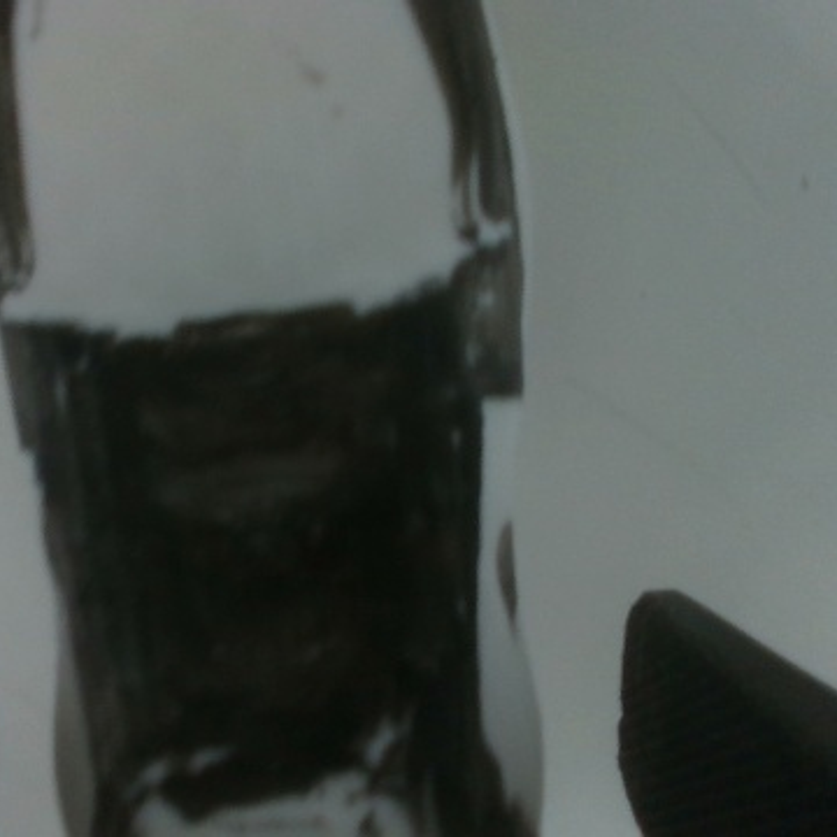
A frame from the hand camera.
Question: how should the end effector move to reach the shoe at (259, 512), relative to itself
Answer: Left by 0.7 cm, up by 3.4 cm, back by 2.7 cm

